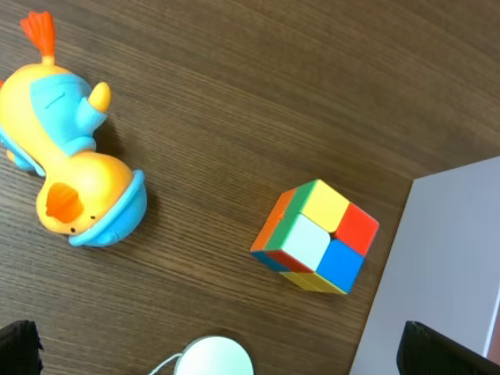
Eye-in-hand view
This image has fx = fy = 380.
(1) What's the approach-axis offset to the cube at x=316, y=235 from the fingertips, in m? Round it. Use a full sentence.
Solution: The fingertips would come level with the cube at x=316, y=235 after a forward move of 0.12 meters.
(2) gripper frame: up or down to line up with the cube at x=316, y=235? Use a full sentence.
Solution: In the gripper frame, the vertical direction toward the cube at x=316, y=235 is down.
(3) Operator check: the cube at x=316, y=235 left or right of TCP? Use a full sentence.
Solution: Relative to the gripper, the cube at x=316, y=235 is on the right.
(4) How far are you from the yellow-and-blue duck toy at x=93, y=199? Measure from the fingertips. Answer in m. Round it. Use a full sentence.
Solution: From the end effector fingertips to the yellow-and-blue duck toy it is 0.12 meters.
